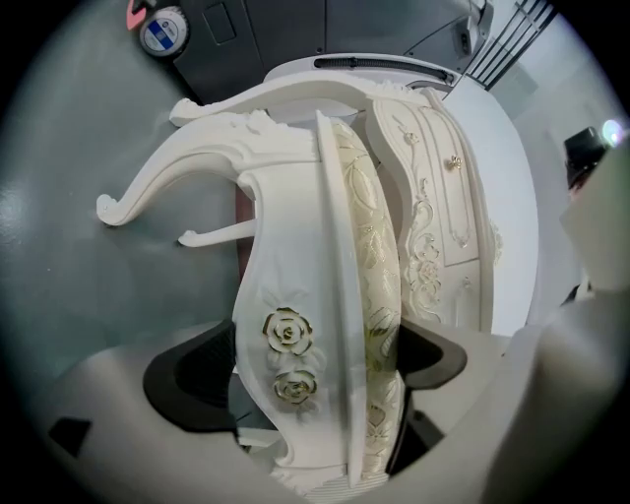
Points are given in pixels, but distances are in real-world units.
(1) How far are the spot at (319, 289) and the spot at (434, 241) from each other?
Solution: 25.6 cm.
(2) does the spot at (319, 289) sit closer to the lens than the spot at (413, 241) does
Solution: Yes.
(3) quick check: the spot at (329, 166) or the spot at (211, 295) closer to cam?
Solution: The spot at (329, 166).
(4) How far is the spot at (205, 225) to the spot at (329, 166)?
Solution: 52.7 cm.
(5) Estimate how far the spot at (193, 189) lies from the spot at (211, 295) in the physical scene.
Solution: 35.8 cm.
(6) Camera distance of the spot at (205, 225)?
Solution: 43.8 cm.
(7) The spot at (193, 189) is how far from the camera?
Solution: 38.4 cm.
(8) depth of the spot at (434, 241)
Solution: 21.9 cm.
